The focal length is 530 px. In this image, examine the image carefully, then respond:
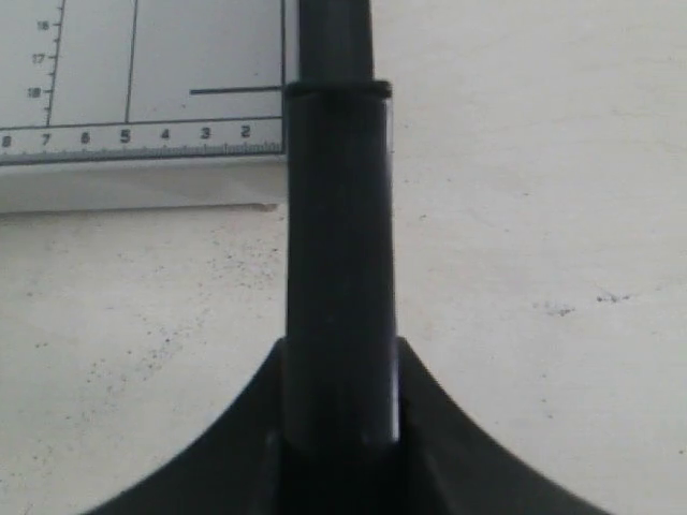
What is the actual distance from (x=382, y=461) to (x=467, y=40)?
14.2 centimetres

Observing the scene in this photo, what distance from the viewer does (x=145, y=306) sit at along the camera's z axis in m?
0.158

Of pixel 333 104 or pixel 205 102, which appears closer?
pixel 333 104

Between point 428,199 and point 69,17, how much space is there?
11.0 cm

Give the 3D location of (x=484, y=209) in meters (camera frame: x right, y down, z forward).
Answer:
(0.042, -0.007, 0.158)

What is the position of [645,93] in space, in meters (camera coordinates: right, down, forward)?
(0.092, -0.043, 0.163)

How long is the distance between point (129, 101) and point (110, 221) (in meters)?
0.048

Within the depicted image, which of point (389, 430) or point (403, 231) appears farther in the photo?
point (403, 231)

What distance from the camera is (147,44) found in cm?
13.7

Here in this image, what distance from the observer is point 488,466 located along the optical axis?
2.61 inches

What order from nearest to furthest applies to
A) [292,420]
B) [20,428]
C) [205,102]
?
[292,420] → [205,102] → [20,428]

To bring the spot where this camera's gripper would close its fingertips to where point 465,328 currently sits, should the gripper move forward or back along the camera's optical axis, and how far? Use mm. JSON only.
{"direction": "forward", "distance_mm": 29}

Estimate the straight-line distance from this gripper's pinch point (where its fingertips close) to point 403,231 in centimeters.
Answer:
5.3

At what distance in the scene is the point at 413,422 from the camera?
7.4 centimetres

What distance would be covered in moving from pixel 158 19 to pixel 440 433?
0.402ft

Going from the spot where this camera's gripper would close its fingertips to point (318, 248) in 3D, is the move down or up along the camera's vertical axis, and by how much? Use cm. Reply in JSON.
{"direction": "up", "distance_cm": 3.0}

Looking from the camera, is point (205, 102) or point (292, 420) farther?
point (205, 102)

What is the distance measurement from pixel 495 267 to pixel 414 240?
2.4cm

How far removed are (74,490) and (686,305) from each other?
0.176 m

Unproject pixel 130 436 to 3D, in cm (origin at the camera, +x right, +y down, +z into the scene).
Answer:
(-5.9, 5.6, 14.9)

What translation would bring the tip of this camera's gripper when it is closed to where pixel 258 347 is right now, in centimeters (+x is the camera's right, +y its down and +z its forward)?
(-2.4, 0.0, 3.2)

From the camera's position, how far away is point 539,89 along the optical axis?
0.544ft

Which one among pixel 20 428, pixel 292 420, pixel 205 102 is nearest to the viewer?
pixel 292 420

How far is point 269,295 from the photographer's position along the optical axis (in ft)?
0.513

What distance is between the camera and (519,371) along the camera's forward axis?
0.478 ft

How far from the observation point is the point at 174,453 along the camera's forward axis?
0.482 feet

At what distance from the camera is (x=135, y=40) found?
137 millimetres
